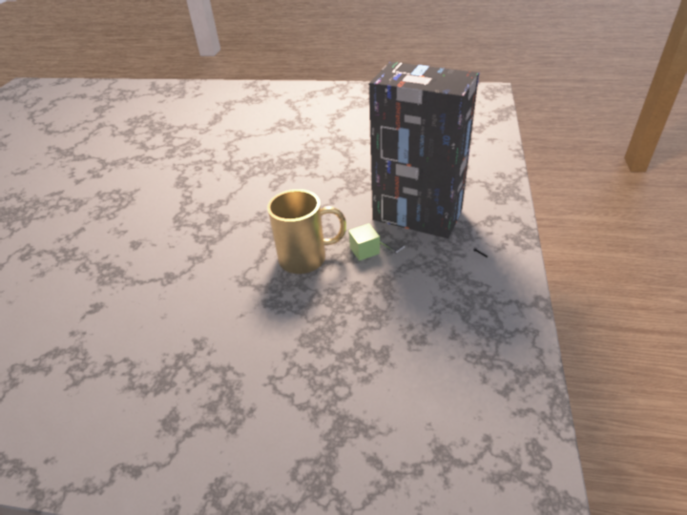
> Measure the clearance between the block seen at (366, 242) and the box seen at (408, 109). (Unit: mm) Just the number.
50
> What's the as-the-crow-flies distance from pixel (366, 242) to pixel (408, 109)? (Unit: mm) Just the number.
202
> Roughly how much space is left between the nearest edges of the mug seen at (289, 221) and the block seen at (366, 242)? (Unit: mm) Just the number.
9
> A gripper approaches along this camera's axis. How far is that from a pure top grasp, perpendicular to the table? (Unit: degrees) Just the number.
48
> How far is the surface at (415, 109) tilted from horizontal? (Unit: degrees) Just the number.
90
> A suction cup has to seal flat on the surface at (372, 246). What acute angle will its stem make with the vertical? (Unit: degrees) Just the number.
90
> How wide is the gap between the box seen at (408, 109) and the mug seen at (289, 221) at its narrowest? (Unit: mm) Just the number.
84
